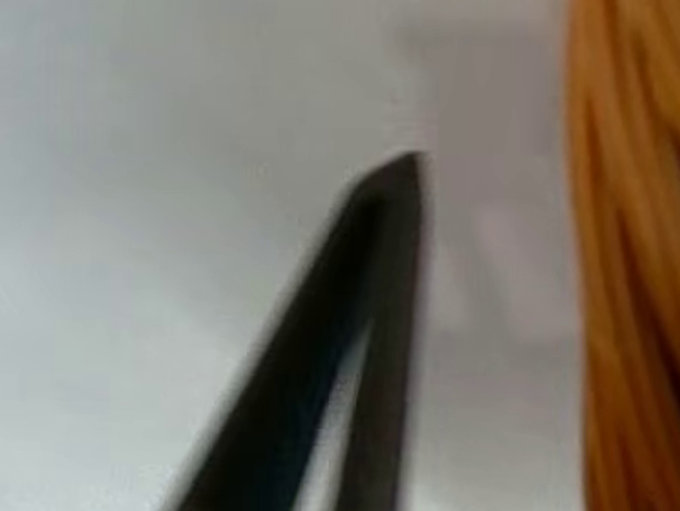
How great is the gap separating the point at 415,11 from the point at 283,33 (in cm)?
1.7

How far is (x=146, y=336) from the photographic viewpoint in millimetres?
172

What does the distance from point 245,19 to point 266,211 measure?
0.095ft

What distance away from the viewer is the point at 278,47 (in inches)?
5.62

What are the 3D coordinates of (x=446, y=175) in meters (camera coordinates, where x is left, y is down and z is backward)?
(-0.015, -0.011, -0.155)

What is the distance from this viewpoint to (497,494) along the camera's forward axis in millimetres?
195

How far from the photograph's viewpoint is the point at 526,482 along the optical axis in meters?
0.193

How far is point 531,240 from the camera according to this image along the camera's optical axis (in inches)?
6.33

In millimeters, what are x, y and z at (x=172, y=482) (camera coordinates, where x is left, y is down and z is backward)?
(26, 37, -191)

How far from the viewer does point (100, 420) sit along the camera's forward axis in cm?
18.2

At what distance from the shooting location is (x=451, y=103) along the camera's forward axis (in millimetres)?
147

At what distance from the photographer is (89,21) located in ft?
0.463

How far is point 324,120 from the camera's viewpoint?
0.149m

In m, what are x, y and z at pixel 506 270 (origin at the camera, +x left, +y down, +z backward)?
(-0.025, 0.002, -0.164)
